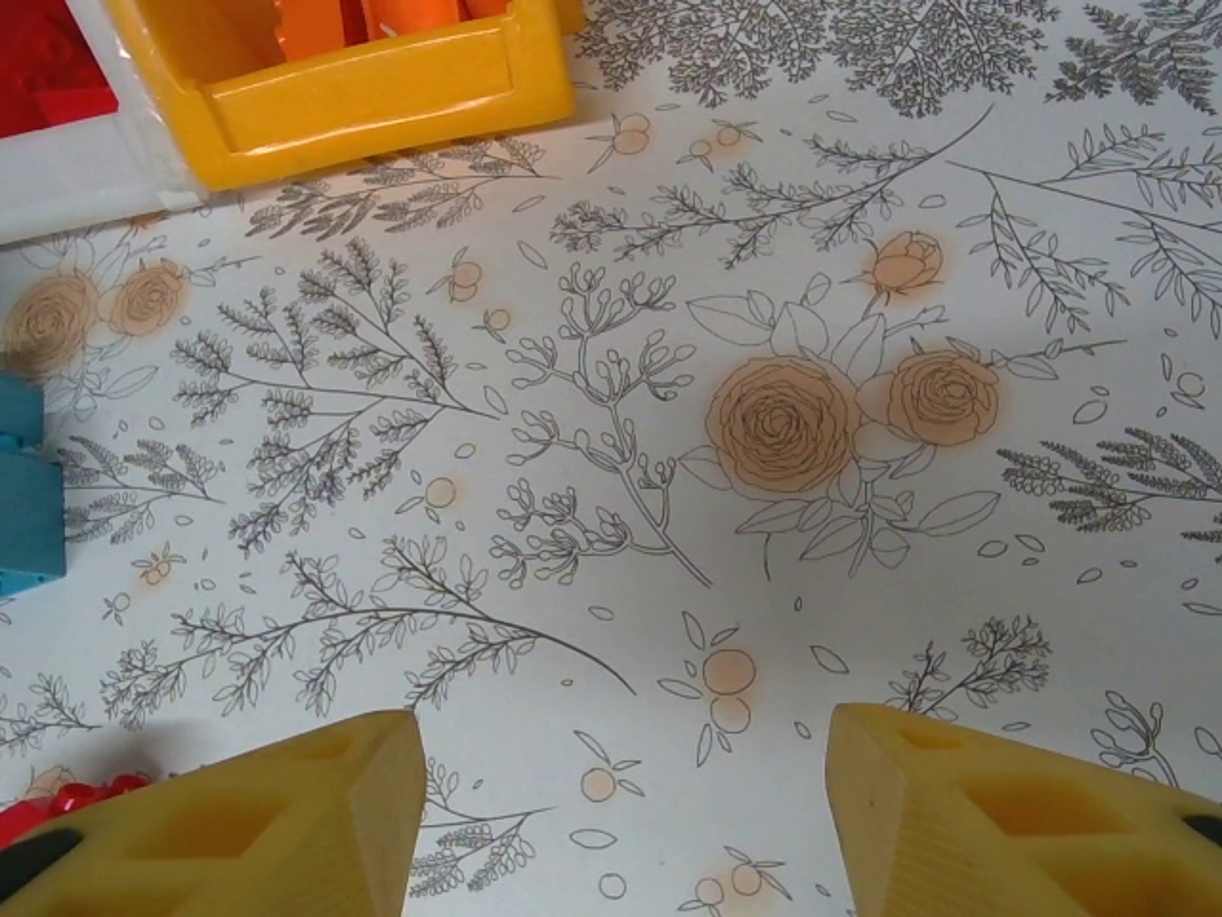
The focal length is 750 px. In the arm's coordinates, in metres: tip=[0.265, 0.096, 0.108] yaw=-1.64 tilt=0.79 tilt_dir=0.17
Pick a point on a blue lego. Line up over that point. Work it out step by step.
Blue lego: at (25, 507)
Where the gripper would land: (713, 722)
Offset right in the image ≈ -0.208 m
Offset up in the image ≈ 0.065 m
Image right, in the arm's axes = (cos(yaw), sin(yaw)) = (cos(-1.64), sin(-1.64)) = (-0.069, -0.998)
Image up, in the arm's axes = (-sin(yaw), cos(yaw)) = (0.998, -0.069)
Move = offset right * image right + offset up * image up = -0.208 * (-0.069, -0.998) + 0.065 * (0.998, -0.069) = (0.079, 0.203) m
New position = tip + move = (0.265, 0.096) + (0.079, 0.203) = (0.344, 0.299) m
Distance to move = sqrt(0.079^2 + 0.203^2) = 0.218 m
Lined up already (within 0.02 m)? 0.218 >= 0.02, so no
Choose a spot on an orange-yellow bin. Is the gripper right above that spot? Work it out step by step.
Orange-yellow bin: at (361, 104)
Where the gripper would land: (713, 722)
Offset right in the image ≈ -0.087 m
Offset up in the image ≈ 0.169 m
Image right, in the arm's axes = (cos(yaw), sin(yaw)) = (cos(-1.64), sin(-1.64)) = (-0.069, -0.998)
Image up, in the arm's axes = (-sin(yaw), cos(yaw)) = (0.998, -0.069)
Move = offset right * image right + offset up * image up = -0.087 * (-0.069, -0.998) + 0.169 * (0.998, -0.069) = (0.175, 0.075) m
New position = tip + move = (0.265, 0.096) + (0.175, 0.075) = (0.440, 0.171) m
Distance to move = sqrt(0.175^2 + 0.075^2) = 0.190 m
Lined up (within 0.02 m)? 0.190 >= 0.02, so no
